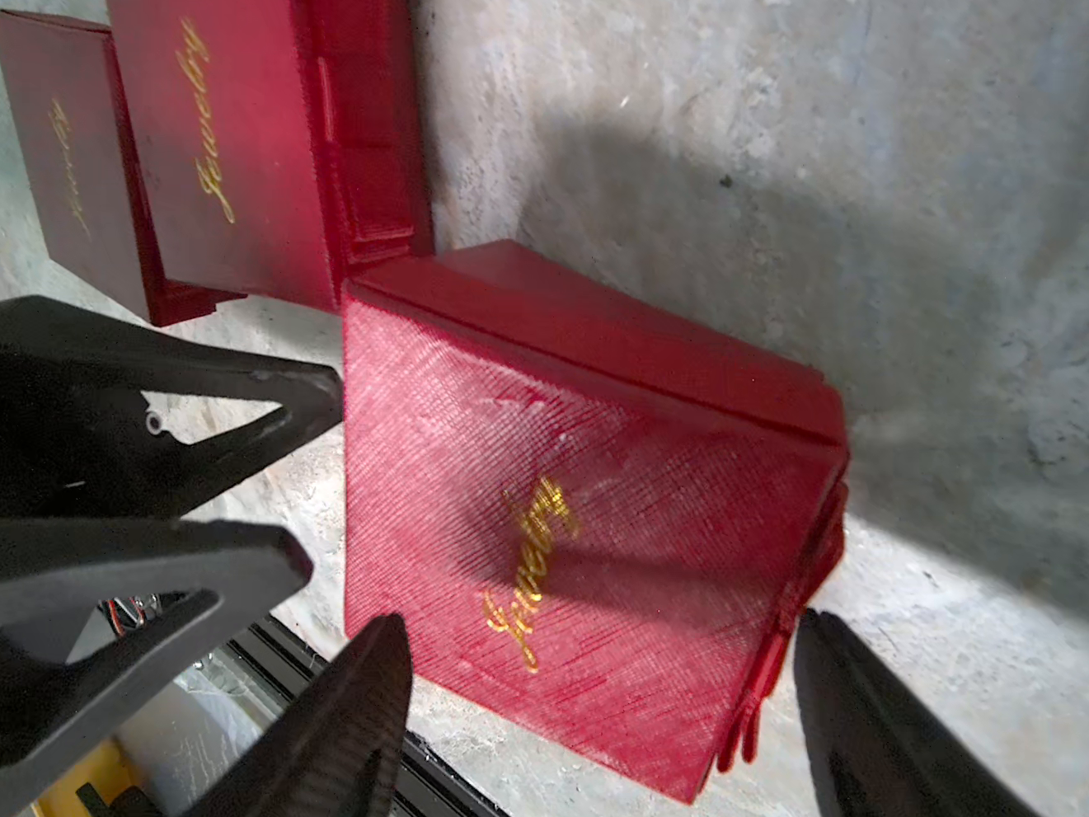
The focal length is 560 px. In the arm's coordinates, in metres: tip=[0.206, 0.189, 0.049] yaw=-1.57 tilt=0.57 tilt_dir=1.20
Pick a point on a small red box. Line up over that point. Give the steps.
Small red box: pixel (57, 53)
Where the gripper would land: (609, 627)
Error right in the image ~ -0.203 m
Error up in the image ~ 0.106 m
Image right, in the arm's axes = (cos(yaw), sin(yaw)) = (cos(-1.57), sin(-1.57)) = (0.001, -1.000)
Image up, in the arm's axes = (-sin(yaw), cos(yaw)) = (1.000, 0.001)
Move = error right * image right + error up * image up = -0.203 * (0.001, -1.000) + 0.106 * (1.000, 0.001) = (0.106, 0.203) m
Target = tip + move = (0.206, 0.189) + (0.106, 0.203) = (0.312, 0.392) m
Distance to move = sqrt(0.106**2 + 0.203**2) = 0.229 m
Lined up before moving (within 0.02 m)? 0.229 >= 0.02, so no
